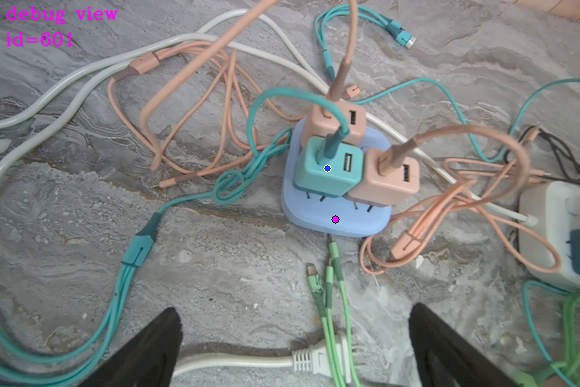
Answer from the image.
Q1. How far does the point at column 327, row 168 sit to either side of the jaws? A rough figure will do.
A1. Right by 23 millimetres

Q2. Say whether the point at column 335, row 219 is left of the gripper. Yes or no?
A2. No

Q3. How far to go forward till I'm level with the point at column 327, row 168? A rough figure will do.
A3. About 79 millimetres

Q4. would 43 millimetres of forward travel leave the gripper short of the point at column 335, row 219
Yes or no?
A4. Yes

